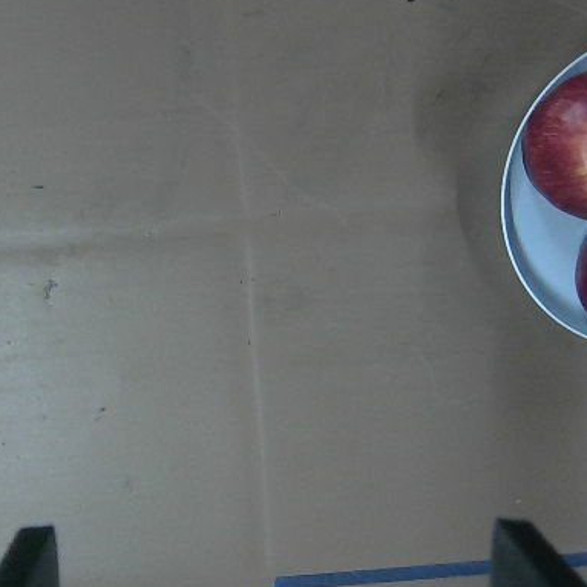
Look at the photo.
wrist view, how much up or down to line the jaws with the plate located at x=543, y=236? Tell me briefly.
Move 2.3 inches up.

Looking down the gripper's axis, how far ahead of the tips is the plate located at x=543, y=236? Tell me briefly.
Around 10.6 inches forward.

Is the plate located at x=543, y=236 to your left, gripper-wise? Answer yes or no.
No

